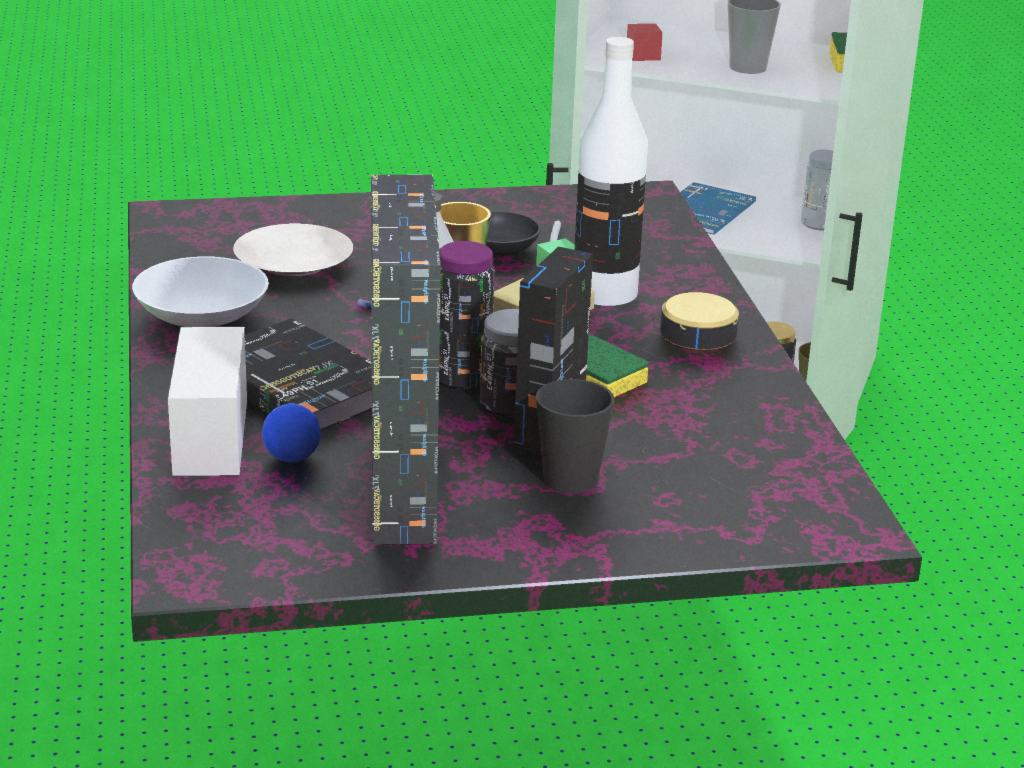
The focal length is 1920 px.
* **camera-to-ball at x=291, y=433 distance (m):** 1.83
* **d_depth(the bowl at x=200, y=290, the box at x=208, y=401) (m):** 0.38
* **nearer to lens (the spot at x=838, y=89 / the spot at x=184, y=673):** spot at x=184, y=673
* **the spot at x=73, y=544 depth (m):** 3.02
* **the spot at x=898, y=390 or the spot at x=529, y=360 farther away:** spot at x=898, y=390
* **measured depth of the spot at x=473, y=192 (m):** 2.48
